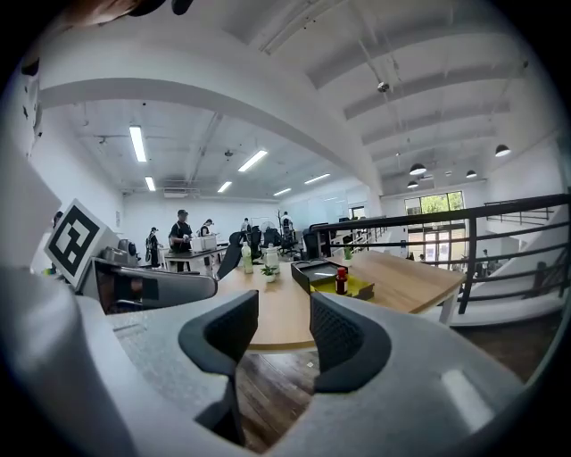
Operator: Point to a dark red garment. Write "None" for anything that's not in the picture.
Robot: None
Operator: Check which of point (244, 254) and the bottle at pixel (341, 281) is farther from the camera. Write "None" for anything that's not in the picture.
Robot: point (244, 254)
